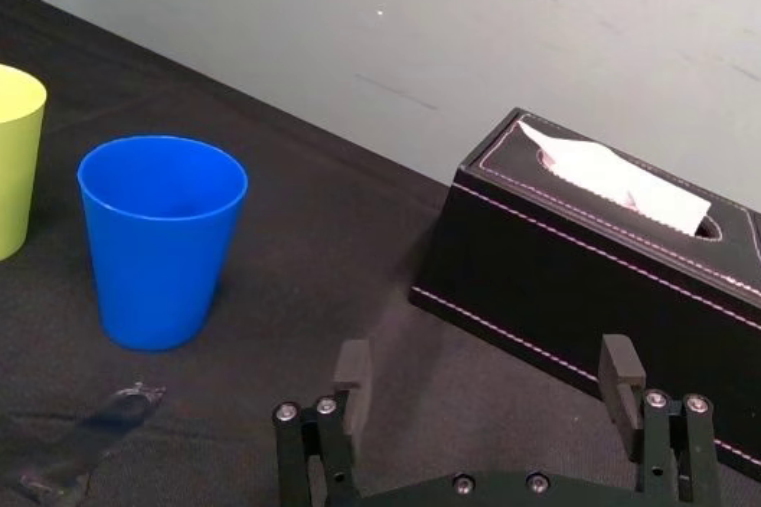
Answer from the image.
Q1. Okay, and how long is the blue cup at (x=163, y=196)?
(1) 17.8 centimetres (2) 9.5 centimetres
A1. (2)

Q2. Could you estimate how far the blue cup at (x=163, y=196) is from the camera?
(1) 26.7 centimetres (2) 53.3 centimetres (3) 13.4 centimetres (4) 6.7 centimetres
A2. (1)

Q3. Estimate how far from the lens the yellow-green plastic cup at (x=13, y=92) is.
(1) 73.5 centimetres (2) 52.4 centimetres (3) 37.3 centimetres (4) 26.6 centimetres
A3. (4)

